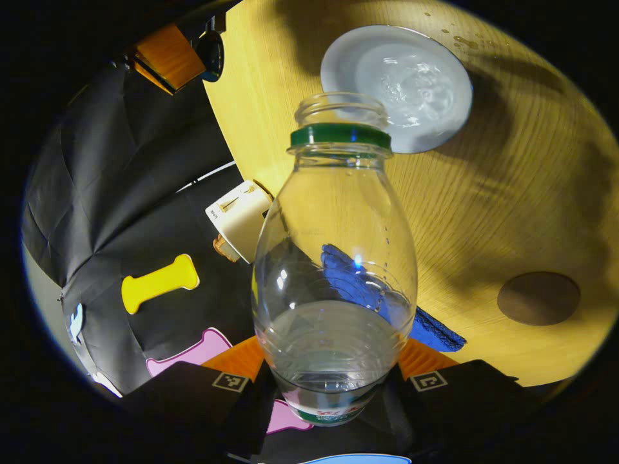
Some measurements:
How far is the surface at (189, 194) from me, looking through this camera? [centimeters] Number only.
61.3
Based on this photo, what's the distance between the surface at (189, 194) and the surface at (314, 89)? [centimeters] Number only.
61.8
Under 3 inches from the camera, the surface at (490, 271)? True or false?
false
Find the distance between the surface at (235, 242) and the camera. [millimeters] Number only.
503
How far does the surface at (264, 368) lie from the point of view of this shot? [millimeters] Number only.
76
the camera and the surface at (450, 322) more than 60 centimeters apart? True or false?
false
